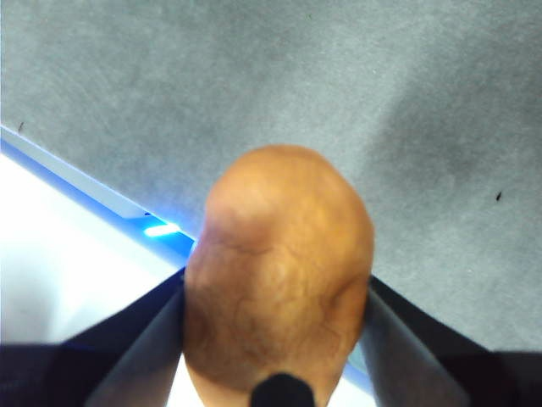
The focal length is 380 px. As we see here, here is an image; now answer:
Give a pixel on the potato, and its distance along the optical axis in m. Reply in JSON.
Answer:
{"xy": [279, 255], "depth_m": 0.094}

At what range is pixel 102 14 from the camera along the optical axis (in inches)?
11.01

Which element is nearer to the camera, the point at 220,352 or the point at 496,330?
the point at 220,352

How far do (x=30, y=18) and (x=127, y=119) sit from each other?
11.1 centimetres

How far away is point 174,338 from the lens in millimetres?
107

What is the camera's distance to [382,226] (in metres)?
0.260

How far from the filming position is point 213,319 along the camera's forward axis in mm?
98

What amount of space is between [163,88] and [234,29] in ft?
0.217

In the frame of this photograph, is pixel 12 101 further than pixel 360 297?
Yes

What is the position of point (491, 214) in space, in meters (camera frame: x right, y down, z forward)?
(0.137, 0.008, 0.246)

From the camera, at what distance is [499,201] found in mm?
244

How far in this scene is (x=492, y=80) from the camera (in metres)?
0.236

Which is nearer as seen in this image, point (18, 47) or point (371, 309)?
point (371, 309)

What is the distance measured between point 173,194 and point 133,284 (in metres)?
0.084

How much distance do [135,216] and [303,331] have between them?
0.237 m

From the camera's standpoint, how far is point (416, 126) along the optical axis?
0.248 m

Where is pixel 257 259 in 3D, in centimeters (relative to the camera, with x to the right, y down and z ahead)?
(-0.5, 1.4, 9.5)

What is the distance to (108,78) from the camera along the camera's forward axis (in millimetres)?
285
